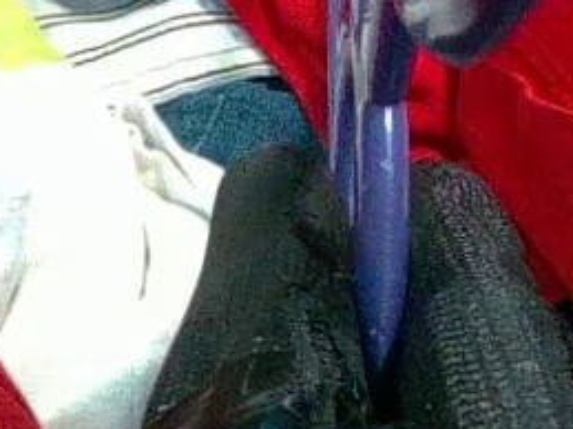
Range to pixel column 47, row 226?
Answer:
6.6in
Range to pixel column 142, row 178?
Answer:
7.9in
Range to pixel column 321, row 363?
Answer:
2.5in
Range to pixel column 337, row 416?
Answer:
2.4in
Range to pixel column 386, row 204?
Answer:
3.0in
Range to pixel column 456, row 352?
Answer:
2.5in
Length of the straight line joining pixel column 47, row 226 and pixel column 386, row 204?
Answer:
4.1in
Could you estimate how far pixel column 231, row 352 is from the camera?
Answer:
2.5in
